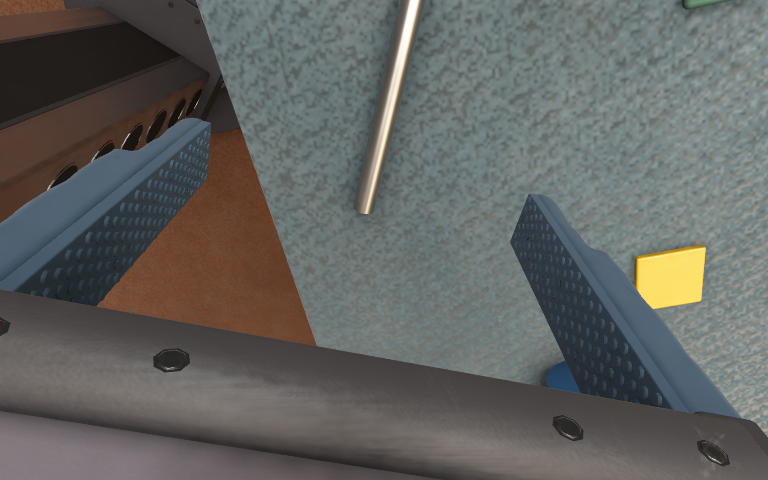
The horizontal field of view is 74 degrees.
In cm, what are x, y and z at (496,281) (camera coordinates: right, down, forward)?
(9.1, 3.4, 40.9)

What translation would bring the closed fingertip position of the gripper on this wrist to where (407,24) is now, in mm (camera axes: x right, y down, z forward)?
(20, -108, 100)

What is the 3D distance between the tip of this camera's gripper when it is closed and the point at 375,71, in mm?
156

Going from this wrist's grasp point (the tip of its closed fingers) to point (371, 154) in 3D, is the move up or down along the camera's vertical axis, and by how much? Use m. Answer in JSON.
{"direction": "up", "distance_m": 0.036}

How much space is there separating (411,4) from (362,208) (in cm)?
13.7

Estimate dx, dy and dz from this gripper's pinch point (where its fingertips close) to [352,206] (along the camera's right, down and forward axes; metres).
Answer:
(-0.018, -0.003, 0.173)

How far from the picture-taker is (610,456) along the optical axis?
0.073m

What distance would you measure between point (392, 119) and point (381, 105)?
0.012 meters

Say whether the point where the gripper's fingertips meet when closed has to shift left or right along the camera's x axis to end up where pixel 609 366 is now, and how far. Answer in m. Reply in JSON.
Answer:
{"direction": "right", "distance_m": 0.064}

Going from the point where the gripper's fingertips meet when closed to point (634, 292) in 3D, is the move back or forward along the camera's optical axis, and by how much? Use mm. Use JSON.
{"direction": "back", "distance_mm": 60}

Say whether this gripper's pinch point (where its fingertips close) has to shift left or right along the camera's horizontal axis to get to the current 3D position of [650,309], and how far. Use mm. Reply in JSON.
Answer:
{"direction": "right", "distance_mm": 80}

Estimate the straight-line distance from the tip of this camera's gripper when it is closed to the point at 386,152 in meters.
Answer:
0.145

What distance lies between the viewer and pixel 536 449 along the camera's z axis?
7.1cm

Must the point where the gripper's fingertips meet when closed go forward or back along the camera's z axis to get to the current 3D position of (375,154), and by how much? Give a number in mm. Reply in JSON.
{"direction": "forward", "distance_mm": 137}

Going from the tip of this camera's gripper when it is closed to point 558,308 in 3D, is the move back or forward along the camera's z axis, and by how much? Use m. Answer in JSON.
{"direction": "back", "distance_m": 0.045}

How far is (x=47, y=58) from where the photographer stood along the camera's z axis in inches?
25.18

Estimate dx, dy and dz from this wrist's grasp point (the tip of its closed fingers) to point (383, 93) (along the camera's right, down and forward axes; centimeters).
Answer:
(0.6, -7.3, 12.0)

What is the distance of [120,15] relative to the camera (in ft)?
2.929

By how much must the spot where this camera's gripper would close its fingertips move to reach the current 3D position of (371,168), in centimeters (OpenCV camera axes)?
(-0.3, -2.7, 14.2)
